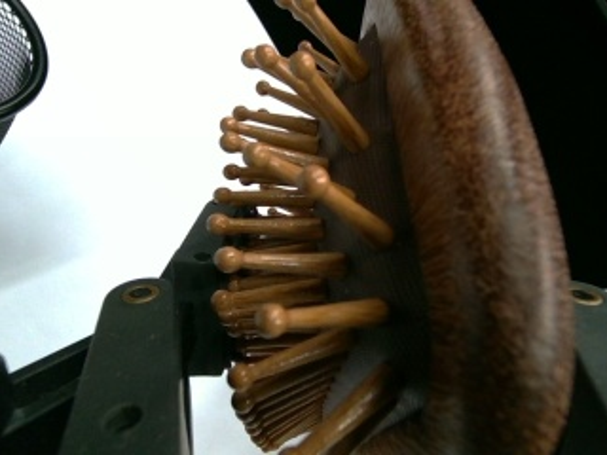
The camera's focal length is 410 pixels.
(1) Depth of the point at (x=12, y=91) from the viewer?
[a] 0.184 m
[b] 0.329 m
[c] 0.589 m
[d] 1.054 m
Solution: a
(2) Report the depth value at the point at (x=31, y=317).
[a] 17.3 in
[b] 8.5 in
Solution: b
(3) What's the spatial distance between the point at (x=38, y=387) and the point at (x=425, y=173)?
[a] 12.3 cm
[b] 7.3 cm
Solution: b
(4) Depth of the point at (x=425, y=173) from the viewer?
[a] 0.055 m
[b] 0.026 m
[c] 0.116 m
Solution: a
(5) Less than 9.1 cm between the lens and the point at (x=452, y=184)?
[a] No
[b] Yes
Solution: b
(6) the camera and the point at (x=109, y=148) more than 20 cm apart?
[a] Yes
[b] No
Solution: a
